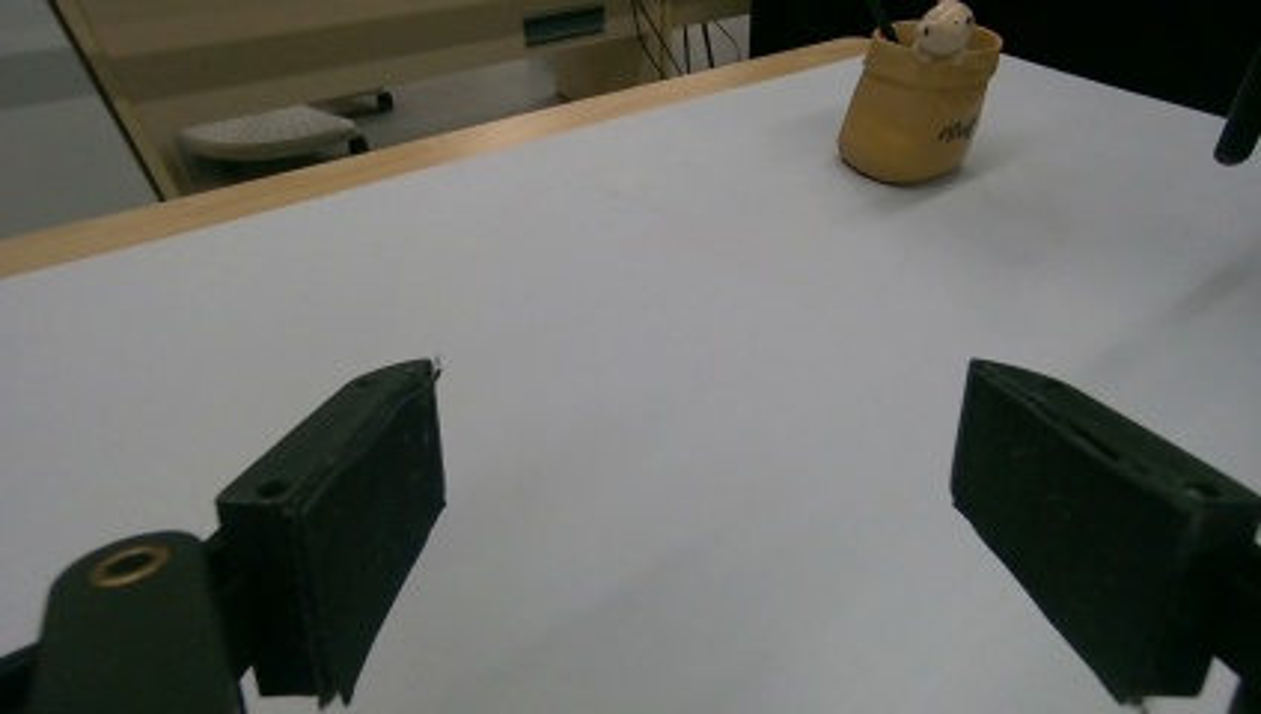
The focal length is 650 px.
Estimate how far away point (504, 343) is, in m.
0.290
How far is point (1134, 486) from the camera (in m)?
0.068
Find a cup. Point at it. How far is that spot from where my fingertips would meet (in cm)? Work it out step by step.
Where the fingertips would meet: pixel (686, 399), depth ≈ 11.4 cm
Cup: pixel (911, 114), depth ≈ 37.3 cm
Forward = object depth - fingertip depth = 37.3 - 11.4 = 25.9 cm
Right of the fingertips ≈ 15.3 cm
Down from the fingertips ≈ -14.8 cm
Distance = sqrt(forward^2 + right^2 + down^2) = sqrt(25.9^2 + 15.3^2 + (-14.8)^2) = 33.5 cm
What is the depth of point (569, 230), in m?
0.362
